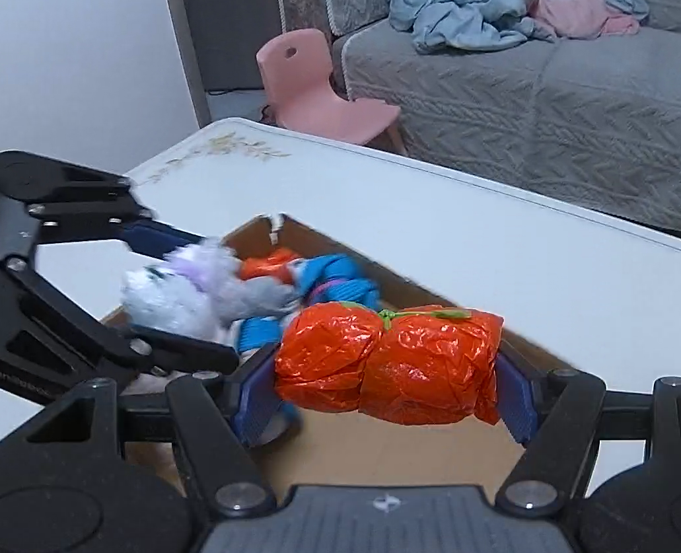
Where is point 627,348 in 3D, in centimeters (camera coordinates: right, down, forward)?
(21.3, 5.8, 32.2)

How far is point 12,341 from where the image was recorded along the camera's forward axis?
147 mm

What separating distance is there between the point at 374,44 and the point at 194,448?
137.4cm

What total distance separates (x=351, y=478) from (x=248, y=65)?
7.673 feet

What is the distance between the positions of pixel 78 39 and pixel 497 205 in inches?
53.15

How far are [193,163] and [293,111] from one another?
656 millimetres

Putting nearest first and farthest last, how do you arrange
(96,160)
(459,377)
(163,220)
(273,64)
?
(459,377) → (163,220) → (273,64) → (96,160)

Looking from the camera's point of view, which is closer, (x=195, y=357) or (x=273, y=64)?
(x=195, y=357)

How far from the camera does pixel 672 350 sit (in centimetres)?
30.8

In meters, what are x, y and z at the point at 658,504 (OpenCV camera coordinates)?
(0.040, 0.030, 0.048)

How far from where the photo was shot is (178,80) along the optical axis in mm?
1536

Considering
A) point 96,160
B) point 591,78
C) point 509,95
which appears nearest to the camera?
point 591,78

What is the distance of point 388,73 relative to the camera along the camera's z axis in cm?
123.8

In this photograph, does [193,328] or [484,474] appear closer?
[193,328]

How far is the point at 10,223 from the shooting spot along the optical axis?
0.183 metres

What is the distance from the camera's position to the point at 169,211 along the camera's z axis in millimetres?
577

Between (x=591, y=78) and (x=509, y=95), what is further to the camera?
(x=509, y=95)

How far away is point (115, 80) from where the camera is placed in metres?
1.353

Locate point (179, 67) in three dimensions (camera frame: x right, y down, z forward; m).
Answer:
(-0.567, -0.706, 1.522)

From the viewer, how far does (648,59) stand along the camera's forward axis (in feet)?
3.057

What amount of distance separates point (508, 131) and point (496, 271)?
2.722ft

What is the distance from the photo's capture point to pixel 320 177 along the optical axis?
0.577 metres

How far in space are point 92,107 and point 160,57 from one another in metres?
0.295
